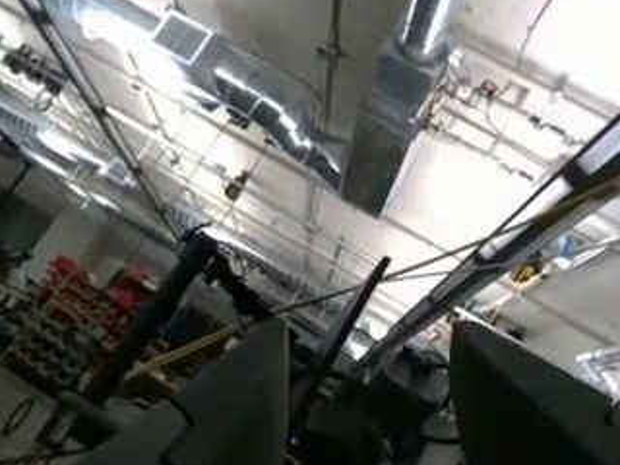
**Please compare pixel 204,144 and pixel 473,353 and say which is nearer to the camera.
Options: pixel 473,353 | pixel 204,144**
pixel 473,353

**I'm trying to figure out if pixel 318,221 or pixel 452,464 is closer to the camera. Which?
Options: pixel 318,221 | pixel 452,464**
pixel 452,464

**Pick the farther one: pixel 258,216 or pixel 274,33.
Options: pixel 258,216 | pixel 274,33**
pixel 258,216

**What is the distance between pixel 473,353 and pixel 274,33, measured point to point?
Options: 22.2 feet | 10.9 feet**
10.9 feet

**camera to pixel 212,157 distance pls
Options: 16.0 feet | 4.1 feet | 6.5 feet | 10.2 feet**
16.0 feet

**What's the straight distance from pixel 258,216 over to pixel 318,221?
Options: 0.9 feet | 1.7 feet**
1.7 feet

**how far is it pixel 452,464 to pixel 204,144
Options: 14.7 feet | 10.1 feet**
14.7 feet

